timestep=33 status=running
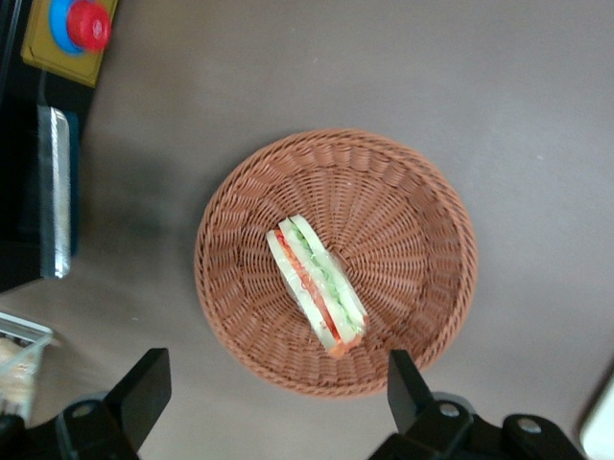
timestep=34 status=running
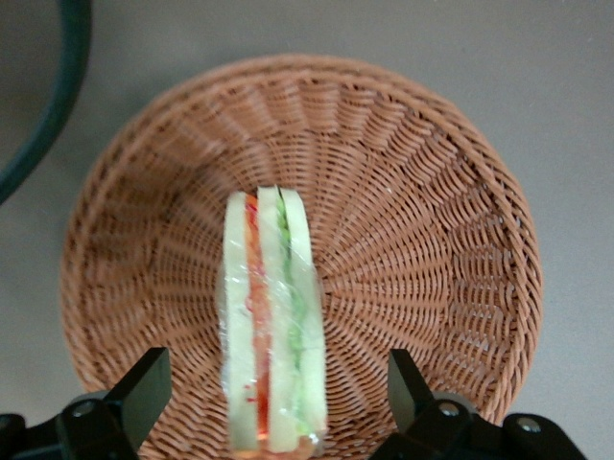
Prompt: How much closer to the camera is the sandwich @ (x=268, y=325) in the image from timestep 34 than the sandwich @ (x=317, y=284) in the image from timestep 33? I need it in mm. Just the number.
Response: 170

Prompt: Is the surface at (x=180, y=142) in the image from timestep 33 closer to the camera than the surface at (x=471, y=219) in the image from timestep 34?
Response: No.

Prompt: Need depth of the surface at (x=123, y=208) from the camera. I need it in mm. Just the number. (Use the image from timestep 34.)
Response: 235

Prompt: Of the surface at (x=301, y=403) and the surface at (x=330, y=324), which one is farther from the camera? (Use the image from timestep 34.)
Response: surface at (x=330, y=324)

